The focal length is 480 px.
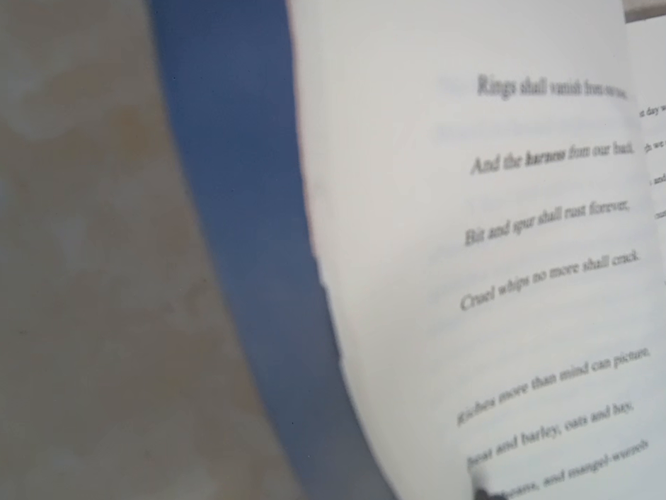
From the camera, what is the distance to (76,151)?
5.20 inches

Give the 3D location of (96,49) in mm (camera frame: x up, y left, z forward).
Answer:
(47, 56, 131)

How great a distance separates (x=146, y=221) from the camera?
13.5cm

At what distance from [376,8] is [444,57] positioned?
1.4 centimetres

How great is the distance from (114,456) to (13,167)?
0.07 meters

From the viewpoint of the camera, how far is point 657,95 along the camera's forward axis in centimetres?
13.8

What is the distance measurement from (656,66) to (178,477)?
18.5cm

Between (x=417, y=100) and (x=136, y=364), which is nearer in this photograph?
(x=417, y=100)

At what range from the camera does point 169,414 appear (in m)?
0.14

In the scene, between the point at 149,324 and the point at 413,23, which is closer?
the point at 413,23

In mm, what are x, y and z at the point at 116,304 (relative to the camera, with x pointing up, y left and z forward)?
(-12, 51, 135)

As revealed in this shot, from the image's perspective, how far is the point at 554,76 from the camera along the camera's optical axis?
0.10 meters

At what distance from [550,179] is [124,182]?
104 millimetres

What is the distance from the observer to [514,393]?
0.10 metres

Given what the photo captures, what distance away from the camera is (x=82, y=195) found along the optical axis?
0.13 metres

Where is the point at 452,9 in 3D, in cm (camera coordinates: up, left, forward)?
(4.0, -2.1, 7.9)

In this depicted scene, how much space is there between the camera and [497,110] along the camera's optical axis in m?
0.08

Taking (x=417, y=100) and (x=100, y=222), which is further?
(x=100, y=222)

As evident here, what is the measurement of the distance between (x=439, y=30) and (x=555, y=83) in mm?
43

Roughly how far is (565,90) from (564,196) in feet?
0.09

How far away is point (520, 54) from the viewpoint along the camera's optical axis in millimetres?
94
